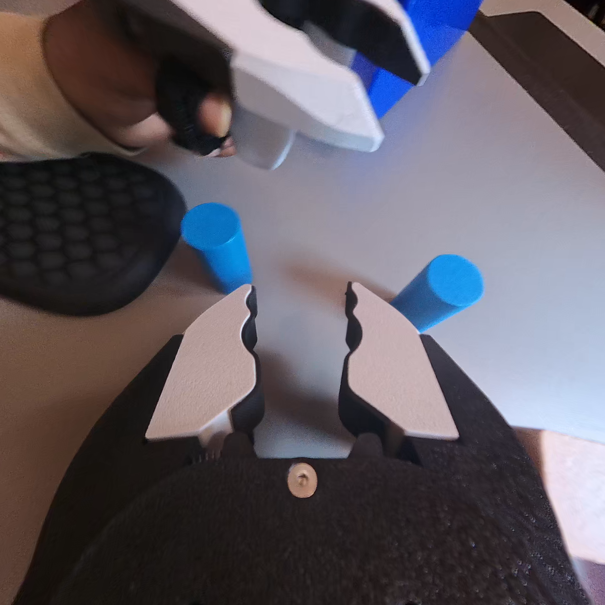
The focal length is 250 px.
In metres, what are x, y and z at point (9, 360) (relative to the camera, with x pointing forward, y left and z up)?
(0.158, 0.182, -0.036)

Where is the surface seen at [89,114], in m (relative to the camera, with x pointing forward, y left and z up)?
(0.142, 0.119, 0.105)

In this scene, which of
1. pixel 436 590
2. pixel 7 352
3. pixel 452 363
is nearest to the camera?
pixel 436 590

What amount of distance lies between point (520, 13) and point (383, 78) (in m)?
0.379

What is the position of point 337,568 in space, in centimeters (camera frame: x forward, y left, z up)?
(3.9, -0.5, -4.1)

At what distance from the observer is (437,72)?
29.6 cm

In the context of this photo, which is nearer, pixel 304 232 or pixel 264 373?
pixel 264 373

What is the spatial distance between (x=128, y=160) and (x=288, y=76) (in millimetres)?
177

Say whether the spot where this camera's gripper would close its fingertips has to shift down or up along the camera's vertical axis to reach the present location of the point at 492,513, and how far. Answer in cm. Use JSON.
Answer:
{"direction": "down", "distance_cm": 4.8}

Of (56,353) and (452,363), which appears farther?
(56,353)

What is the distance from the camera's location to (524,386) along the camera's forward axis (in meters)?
0.171

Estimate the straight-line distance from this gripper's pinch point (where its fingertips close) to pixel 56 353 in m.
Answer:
0.162

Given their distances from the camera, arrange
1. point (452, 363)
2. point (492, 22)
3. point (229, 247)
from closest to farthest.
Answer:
point (452, 363) < point (229, 247) < point (492, 22)

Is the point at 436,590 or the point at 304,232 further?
the point at 304,232

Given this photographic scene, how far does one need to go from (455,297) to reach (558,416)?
0.127 metres

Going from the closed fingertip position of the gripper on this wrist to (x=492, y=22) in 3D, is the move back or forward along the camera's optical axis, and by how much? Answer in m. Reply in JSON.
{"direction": "forward", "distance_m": 0.199}

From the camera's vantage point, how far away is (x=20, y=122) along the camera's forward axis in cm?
15.3

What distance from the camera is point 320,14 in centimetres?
10.8

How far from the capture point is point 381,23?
10.2 centimetres

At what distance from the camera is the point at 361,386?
0.073m

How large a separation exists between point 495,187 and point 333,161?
15.2 cm

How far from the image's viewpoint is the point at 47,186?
0.183 m

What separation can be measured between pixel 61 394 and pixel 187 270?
105 millimetres

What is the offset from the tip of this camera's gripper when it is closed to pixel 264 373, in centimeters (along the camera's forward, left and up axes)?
(2.1, 2.4, -5.5)

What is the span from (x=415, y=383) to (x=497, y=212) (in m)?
0.230

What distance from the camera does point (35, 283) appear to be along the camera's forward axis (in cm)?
15.7

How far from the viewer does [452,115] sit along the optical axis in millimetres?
269
